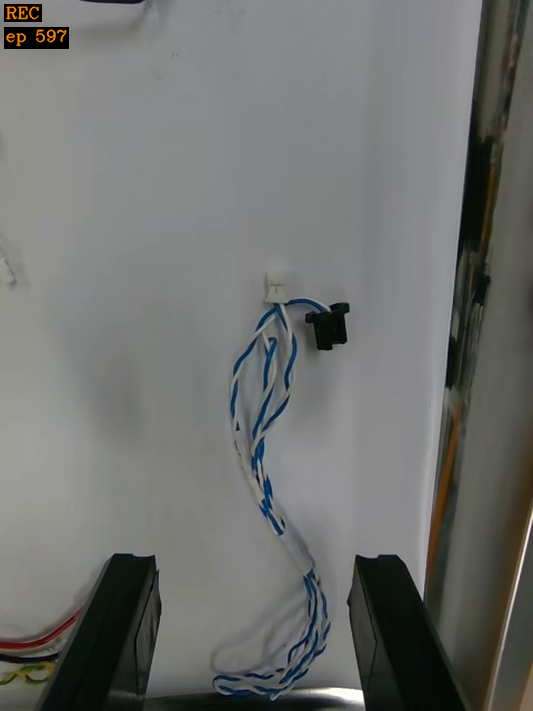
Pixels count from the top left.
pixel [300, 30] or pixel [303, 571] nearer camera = pixel [300, 30]
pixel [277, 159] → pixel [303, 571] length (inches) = 5
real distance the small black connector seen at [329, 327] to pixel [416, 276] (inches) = 1
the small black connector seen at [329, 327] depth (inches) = 4
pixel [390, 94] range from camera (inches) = 4
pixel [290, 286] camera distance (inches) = 4
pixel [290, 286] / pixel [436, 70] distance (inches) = 2
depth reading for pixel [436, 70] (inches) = 4
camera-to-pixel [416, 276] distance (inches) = 4
